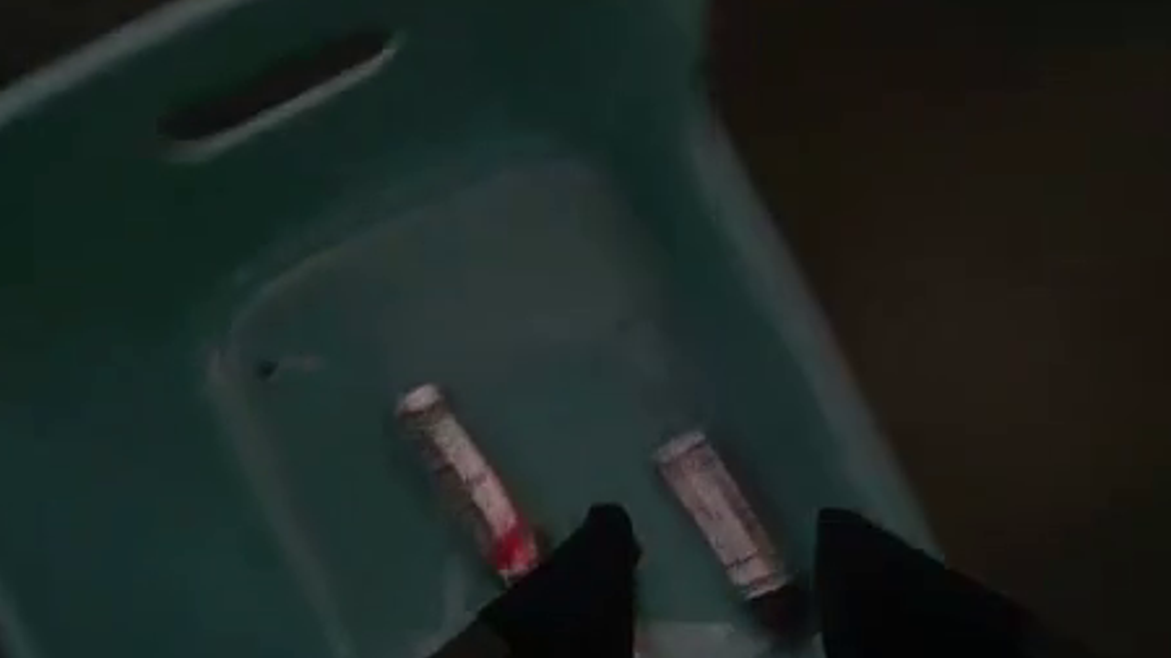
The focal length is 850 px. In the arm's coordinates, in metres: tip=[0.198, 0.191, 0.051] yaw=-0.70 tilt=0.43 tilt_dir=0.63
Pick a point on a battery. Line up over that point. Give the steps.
Battery: pixel (698, 479)
Going straight down, the gripper lands at: (668, 523)
Gap right in the picture ≈ 0.004 m
Gap up in the picture ≈ 0.007 m
Picture right, in the arm's axes = (cos(yaw), sin(yaw)) = (cos(-0.70), sin(-0.70)) = (0.765, -0.644)
Picture up, in the arm's axes = (-sin(yaw), cos(yaw)) = (0.644, 0.765)
Move = gap right × picture right + gap up × picture up = 0.004 × (0.765, -0.644) + 0.007 × (0.644, 0.765) = (0.008, 0.003) m
New position = tip + move = (0.198, 0.191) + (0.008, 0.003) = (0.206, 0.194) m
Distance to move = √(0.008² + 0.003²) = 0.009 m
Lined up before moving (within 0.02 m)? 0.009 < 0.02, so yes
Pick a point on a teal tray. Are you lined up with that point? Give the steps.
Teal tray: pixel (173, 279)
Going straight down, the gripper lands at: (668, 523)
Gap right in the picture ≈ -0.080 m
Gap up in the picture ≈ 0.039 m
Picture right, in the arm's axes = (cos(yaw), sin(yaw)) = (cos(-0.70), sin(-0.70)) = (0.765, -0.644)
Picture up, in the arm's axes = (-sin(yaw), cos(yaw)) = (0.644, 0.765)
Move = gap right × picture right + gap up × picture up = -0.080 × (0.765, -0.644) + 0.039 × (0.644, 0.765) = (-0.036, 0.081) m
New position = tip + move = (0.198, 0.191) + (-0.036, 0.081) = (0.162, 0.272) m
Distance to move = √((-0.036)² + 0.081²) = 0.089 m
Lined up (within 0.02 m)? 0.089 ≥ 0.02, so no
